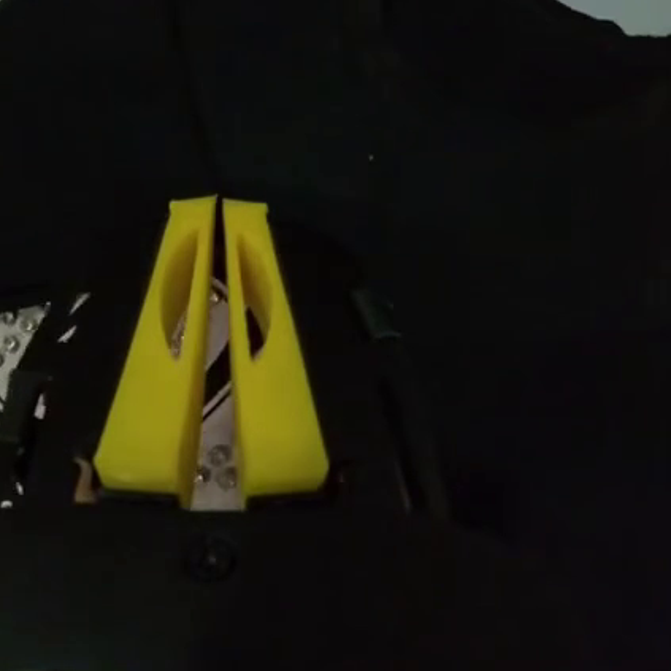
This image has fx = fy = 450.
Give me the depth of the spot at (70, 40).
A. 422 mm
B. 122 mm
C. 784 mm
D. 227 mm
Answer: D
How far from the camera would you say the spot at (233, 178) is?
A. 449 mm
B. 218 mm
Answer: B
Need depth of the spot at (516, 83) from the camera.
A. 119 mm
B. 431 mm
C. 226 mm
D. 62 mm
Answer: C
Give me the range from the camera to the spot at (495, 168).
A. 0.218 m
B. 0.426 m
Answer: A
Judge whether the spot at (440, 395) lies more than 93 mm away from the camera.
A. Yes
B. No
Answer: A
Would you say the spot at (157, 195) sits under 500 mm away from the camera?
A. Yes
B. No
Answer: A
